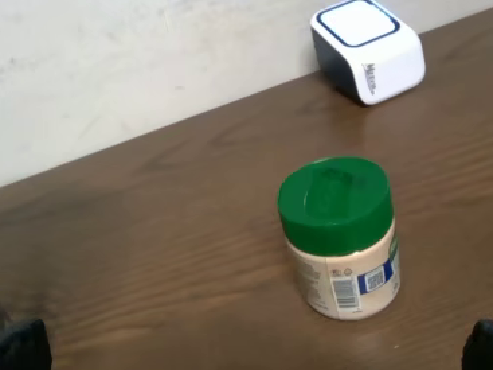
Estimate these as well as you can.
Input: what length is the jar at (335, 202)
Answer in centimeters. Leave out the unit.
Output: 9.9
